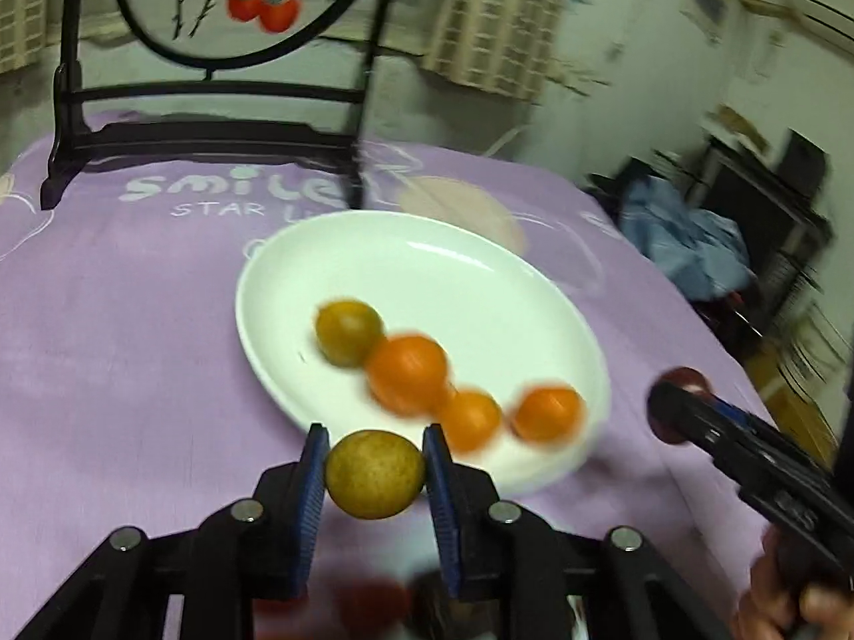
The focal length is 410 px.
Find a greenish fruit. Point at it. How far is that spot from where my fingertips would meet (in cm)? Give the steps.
Where the fingertips would meet: pixel (373, 437), depth ≈ 13.1 cm
Greenish fruit: pixel (348, 332), depth ≈ 22.5 cm
Ahead = object depth - fingertip depth = 22.5 - 13.1 = 9.4 cm
Right of the fingertips ≈ -1.4 cm
Down from the fingertips ≈ -3.4 cm
Total distance = sqrt(ahead^2 + right^2 + down^2) = sqrt(9.4^2 + (-1.4)^2 + (-3.4)^2) = 10.1 cm
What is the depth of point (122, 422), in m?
0.184
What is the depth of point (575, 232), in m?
0.481
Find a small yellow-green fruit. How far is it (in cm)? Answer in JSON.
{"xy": [374, 482], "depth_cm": 10.3}
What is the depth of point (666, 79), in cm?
96.3
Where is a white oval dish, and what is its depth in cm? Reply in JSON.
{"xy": [408, 268], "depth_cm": 33.6}
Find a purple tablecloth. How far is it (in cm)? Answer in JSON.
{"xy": [42, 374], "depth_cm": 18.4}
